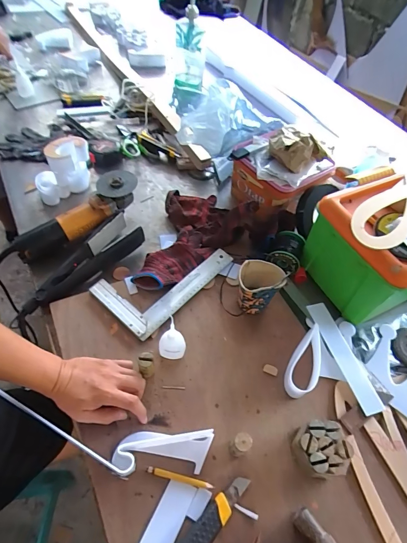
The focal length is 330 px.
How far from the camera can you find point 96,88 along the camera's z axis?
1037 mm

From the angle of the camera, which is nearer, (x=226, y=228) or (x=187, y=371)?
(x=187, y=371)

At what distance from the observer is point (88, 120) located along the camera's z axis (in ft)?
3.095

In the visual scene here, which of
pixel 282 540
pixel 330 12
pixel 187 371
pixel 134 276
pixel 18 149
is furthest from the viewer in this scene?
pixel 330 12

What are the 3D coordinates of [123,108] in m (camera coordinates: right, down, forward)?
(-0.233, -0.477, 0.959)

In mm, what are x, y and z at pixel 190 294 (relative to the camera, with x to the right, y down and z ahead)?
(-26, 45, 632)

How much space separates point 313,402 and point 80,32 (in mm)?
1438

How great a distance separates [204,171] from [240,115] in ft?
0.661

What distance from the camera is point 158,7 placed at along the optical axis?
1.393 metres

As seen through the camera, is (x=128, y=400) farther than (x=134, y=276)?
No

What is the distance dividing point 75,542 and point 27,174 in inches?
42.10

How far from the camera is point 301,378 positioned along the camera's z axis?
21.35 inches

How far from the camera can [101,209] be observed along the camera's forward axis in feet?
2.268

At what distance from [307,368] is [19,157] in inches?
33.27

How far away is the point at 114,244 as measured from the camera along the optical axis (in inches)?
26.08

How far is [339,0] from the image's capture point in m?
1.827

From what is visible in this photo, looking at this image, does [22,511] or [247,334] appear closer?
[247,334]

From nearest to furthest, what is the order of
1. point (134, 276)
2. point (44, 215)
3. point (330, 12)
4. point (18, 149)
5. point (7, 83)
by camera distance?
point (134, 276), point (44, 215), point (18, 149), point (7, 83), point (330, 12)

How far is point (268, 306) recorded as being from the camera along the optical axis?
0.626 m

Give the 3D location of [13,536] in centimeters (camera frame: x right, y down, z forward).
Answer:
(-56.5, 78.8, 97.5)

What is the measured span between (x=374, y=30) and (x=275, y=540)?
2272 mm

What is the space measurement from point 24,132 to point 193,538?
979 millimetres

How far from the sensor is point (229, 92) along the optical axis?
0.683m
